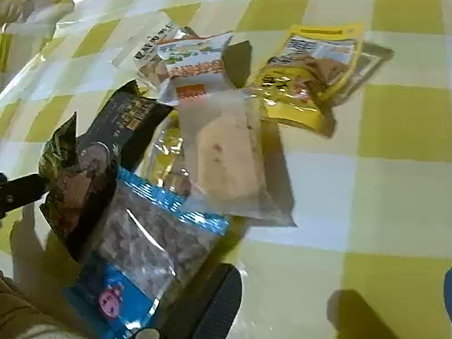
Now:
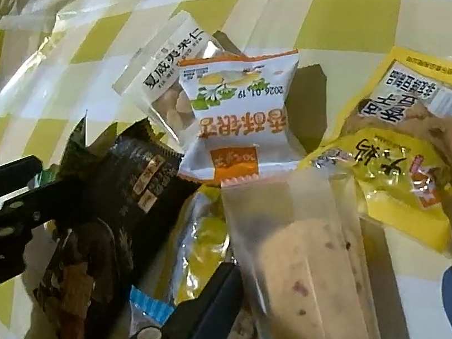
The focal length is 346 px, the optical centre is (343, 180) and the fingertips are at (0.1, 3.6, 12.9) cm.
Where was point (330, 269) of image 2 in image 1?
[237, 139]
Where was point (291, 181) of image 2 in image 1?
[220, 98]
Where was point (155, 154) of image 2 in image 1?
[140, 99]
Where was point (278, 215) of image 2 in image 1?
[210, 116]
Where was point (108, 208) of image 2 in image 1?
[106, 134]
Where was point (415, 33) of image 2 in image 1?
[317, 16]
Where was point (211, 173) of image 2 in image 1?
[176, 102]
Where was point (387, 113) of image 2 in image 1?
[284, 60]
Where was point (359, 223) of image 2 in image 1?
[260, 121]
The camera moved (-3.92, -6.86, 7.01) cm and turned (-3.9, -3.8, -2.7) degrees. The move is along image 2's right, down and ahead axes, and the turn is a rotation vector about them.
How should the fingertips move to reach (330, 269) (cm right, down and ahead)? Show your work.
Same point in image 1: (237, 139)
Lens distortion: small
With the camera's turn undone = (237, 139) rotated by (3.9, 3.8, 2.7) degrees = (263, 111)
Shift in y = 111 - 269 = -158 px
Pixels from centre = 111 - 180 = -69 px
Depth = (focal length · move down - pixels from centre · move ahead) / shift = (346 · (-6.86) - (-69) · 7.01) / (-158) = (-2373.56 - (-483.69)) / (-158) = -1889.87 / (-158) = 12.0 cm
Right of the camera = (x - centre x) · depth / focal length = (330 - 343) · 12.0 / 346 = -0.5 cm
Down from the camera = (y - centre y) · depth / focal length = (269 - 180) · 12.0 / 346 = 3.1 cm
From the fingertips = (right, down, depth) - fingertips = (-0.5, 3.1, 12.0) - (0.1, 3.6, 12.9) = (-0.6, -0.5, -0.9) cm
Would the fingertips close on that exact spot? yes
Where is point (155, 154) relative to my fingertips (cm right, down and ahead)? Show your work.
Same point in image 1: (140, 99)
Lens distortion: too large to triangulate
Depth by eye ≈ 15.0 cm
Right of the camera ≈ -9.2 cm
Down from the camera ≈ -1.2 cm
From the fingertips = (right, down, depth) - fingertips = (-9.2, -1.2, 15.0) - (0.1, 3.6, 12.9) = (-9.3, -4.8, 2.1) cm
Would the fingertips close on that exact spot? no
